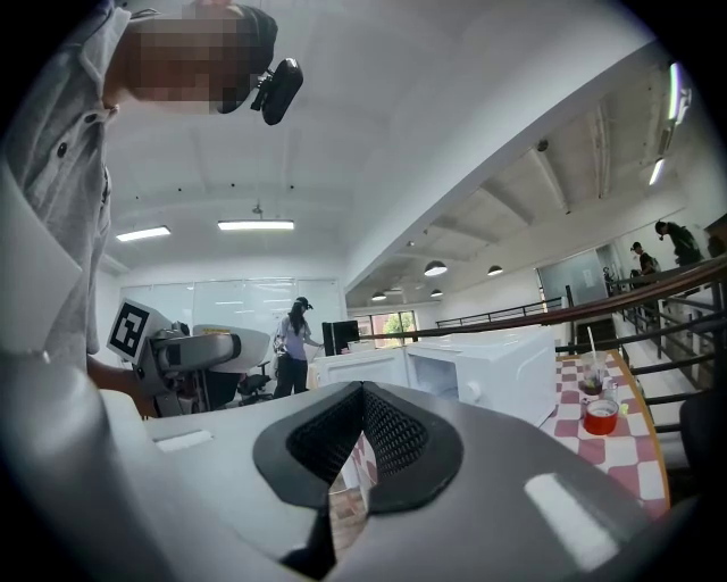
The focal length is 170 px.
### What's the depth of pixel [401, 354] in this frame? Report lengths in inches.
~25.6in.

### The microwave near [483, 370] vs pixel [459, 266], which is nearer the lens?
The microwave near [483, 370].

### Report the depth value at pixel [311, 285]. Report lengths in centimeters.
~383.4cm.

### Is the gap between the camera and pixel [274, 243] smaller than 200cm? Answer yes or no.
No.

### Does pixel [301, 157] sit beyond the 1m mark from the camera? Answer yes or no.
Yes.

